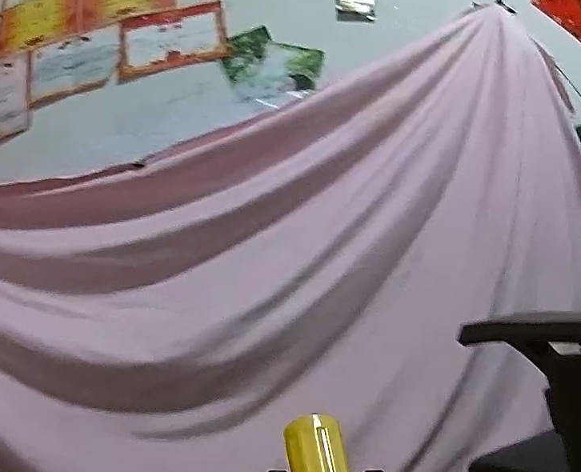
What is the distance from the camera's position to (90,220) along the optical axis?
1.019 metres

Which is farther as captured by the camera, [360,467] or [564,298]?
[564,298]

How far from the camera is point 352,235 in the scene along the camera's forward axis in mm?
1027

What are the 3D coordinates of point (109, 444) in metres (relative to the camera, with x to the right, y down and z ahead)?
(-0.378, 0.405, 0.889)

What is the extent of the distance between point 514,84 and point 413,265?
0.577 m

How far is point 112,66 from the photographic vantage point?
117.0cm

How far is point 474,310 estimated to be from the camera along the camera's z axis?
3.242 feet

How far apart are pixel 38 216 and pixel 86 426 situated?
472 mm

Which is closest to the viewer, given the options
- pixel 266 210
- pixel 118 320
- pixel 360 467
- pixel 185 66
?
pixel 360 467

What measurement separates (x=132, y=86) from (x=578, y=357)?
3.678 feet

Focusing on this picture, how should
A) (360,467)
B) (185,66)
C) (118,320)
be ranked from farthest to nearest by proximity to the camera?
(185,66), (118,320), (360,467)

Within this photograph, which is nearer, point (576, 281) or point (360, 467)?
point (360, 467)

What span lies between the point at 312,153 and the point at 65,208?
55.6 centimetres

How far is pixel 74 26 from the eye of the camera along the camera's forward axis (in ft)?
3.939

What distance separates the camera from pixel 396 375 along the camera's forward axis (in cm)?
95.7

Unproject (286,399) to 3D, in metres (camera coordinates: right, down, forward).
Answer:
(-0.010, 0.329, 0.955)

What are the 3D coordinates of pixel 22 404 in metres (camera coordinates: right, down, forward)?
(-0.581, 0.324, 0.894)

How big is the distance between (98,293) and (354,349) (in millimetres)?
553

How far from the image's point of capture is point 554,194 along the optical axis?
108.1 cm

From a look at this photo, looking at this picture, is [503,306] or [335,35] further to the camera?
[335,35]

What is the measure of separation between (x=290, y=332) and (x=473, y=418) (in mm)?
430

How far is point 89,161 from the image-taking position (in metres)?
1.104

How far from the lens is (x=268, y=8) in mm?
1225
